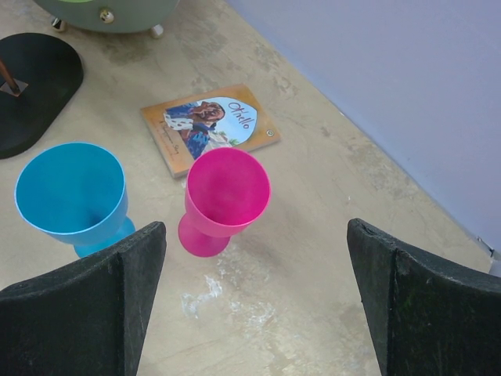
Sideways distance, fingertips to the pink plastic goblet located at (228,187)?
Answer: Just about 3.0 cm left.
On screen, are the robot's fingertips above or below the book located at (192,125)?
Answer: In the 2D image, the robot's fingertips are below the book located at (192,125).
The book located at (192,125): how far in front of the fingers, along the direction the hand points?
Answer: 31.3 cm from the fingertips.
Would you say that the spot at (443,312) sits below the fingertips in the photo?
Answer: Yes.
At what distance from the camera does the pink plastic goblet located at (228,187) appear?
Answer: 36.2 cm or so.
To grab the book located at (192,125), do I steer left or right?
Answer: Left for the book located at (192,125).
